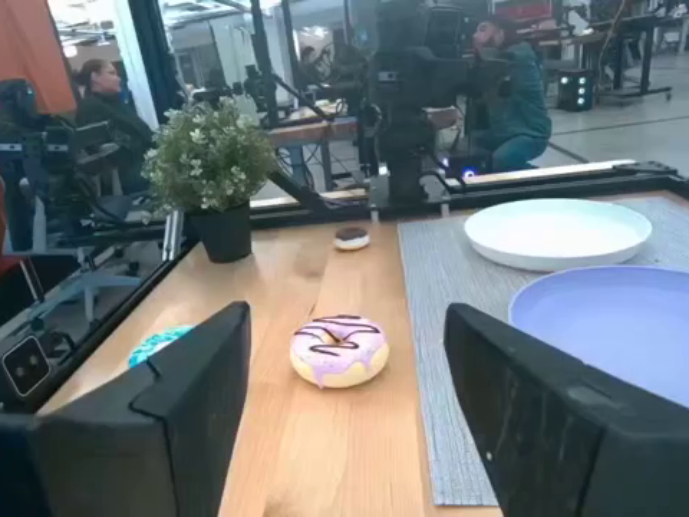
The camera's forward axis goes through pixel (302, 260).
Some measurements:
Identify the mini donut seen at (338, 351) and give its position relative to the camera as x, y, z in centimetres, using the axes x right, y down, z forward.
(3.0, 7.3, 37.2)
